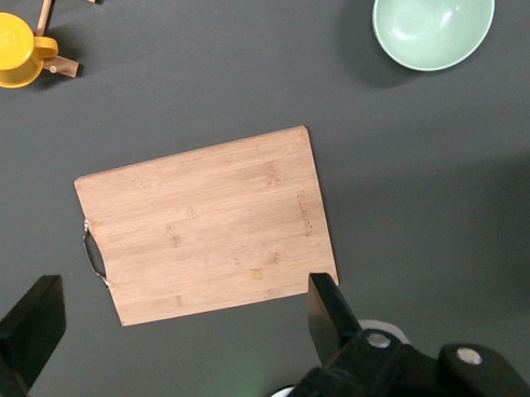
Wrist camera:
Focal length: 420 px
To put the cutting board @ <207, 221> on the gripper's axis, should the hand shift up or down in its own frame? down
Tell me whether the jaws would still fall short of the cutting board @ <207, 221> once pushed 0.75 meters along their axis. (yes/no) no
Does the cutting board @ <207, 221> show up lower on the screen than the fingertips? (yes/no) no
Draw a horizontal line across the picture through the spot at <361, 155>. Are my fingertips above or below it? below
